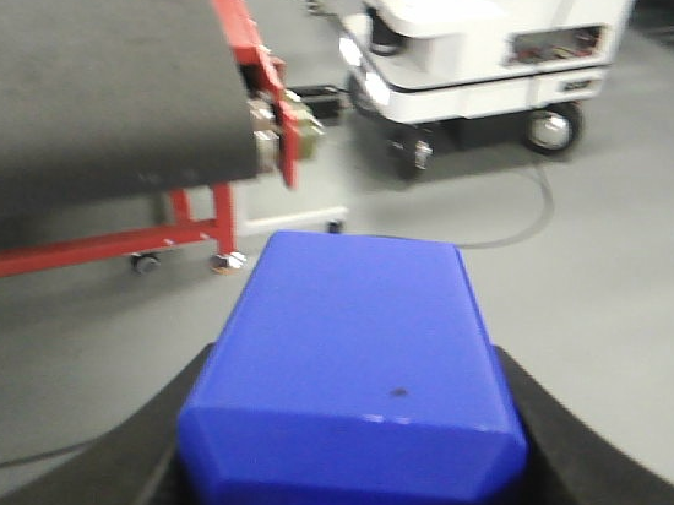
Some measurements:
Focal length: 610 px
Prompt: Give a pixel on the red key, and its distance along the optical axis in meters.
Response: I can't see the red key here.

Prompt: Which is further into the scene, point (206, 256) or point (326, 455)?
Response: Point (206, 256) is further away.

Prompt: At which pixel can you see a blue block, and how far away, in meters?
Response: (354, 368), 0.09 m

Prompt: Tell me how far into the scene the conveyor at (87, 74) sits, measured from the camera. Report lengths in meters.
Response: About 0.65 m.

